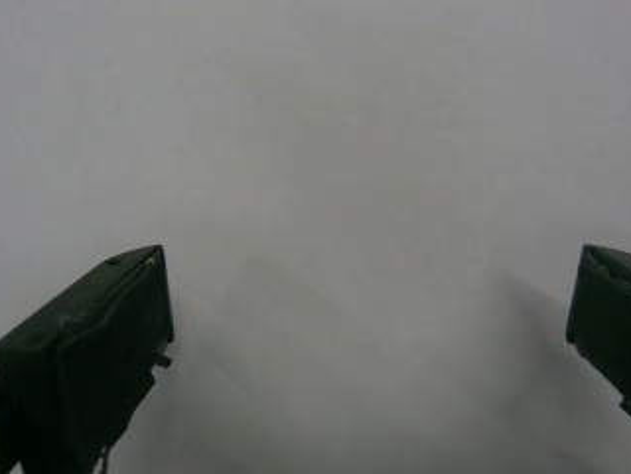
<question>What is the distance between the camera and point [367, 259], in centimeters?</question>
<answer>Around 12 centimeters.</answer>
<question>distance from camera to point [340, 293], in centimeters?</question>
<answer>Around 12 centimeters.</answer>
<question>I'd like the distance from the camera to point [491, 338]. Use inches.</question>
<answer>Around 4 inches.</answer>
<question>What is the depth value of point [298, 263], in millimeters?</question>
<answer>Around 119 millimeters.</answer>
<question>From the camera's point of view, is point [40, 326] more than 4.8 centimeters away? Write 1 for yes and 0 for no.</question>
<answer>1</answer>
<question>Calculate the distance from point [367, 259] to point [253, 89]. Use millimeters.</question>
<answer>Around 64 millimeters.</answer>
